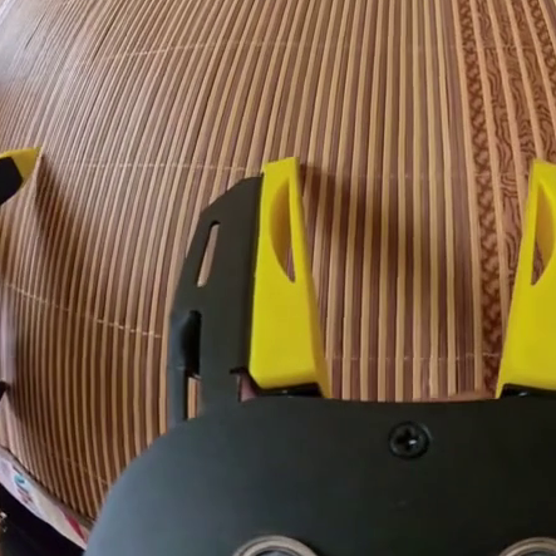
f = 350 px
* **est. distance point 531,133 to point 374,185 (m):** 0.072
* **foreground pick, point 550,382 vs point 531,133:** point 550,382
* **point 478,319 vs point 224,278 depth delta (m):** 0.023
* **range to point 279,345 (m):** 0.077
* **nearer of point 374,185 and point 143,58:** point 374,185
